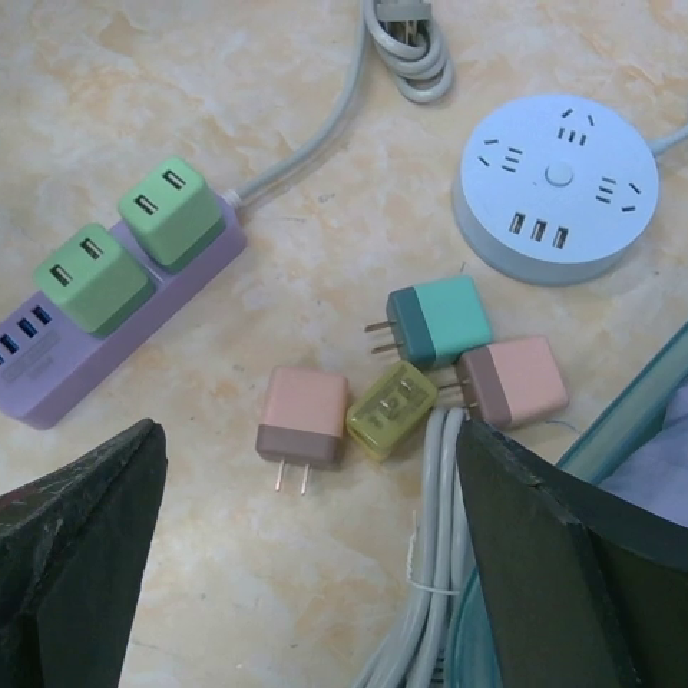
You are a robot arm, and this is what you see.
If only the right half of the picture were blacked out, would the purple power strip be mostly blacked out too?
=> No.
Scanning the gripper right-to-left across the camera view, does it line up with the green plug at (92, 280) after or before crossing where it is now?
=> After.
